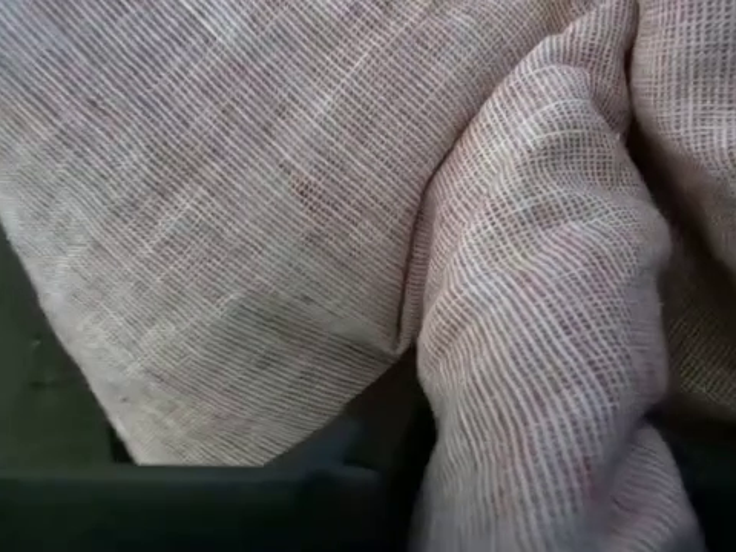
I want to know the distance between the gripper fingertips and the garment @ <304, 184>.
About 5.4 centimetres
